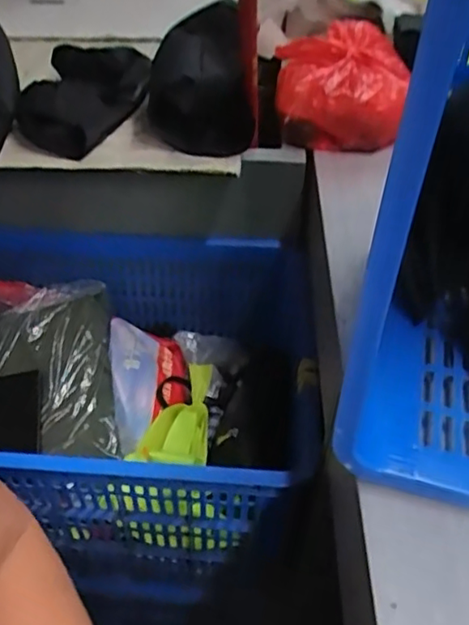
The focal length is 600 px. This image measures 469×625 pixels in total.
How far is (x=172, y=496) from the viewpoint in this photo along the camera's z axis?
2.271 feet

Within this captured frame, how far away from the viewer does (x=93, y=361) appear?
0.86 meters

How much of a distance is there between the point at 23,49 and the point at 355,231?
0.73 m

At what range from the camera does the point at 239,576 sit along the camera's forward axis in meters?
0.82

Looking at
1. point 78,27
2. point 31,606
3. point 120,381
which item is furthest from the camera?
point 78,27

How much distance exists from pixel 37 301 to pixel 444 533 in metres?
0.66

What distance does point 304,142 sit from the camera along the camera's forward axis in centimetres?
82.3

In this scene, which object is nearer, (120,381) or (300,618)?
(300,618)

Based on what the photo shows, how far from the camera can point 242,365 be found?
40.69 inches

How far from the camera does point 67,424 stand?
815mm

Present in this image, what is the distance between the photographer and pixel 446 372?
0.54m

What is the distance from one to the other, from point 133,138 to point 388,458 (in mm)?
570

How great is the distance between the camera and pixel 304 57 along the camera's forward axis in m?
0.88

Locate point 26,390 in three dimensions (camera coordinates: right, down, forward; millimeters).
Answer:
(-295, 111, 842)

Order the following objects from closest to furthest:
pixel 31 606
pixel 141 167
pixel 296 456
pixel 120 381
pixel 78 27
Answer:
pixel 31 606, pixel 296 456, pixel 141 167, pixel 120 381, pixel 78 27

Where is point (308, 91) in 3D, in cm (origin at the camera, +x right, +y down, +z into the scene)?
(10.1, -30.5, 82.6)

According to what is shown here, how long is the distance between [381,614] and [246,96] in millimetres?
654

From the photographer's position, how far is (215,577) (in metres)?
0.83

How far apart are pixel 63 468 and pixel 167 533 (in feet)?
0.60

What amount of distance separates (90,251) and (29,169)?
0.17 metres

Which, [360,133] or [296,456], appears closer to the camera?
[296,456]

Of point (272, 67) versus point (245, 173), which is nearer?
point (245, 173)

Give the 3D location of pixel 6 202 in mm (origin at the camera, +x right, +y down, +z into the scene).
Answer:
(-318, -153, 823)
